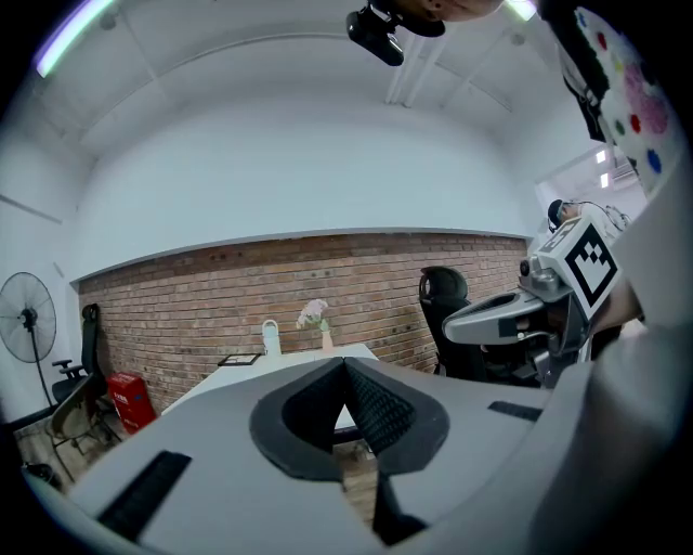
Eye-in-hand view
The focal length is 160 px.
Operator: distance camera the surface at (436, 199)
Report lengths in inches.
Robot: 40.0
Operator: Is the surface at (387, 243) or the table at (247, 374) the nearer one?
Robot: table at (247, 374)
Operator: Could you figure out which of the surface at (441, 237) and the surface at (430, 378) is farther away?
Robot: surface at (441, 237)
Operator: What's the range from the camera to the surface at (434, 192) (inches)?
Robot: 40.0
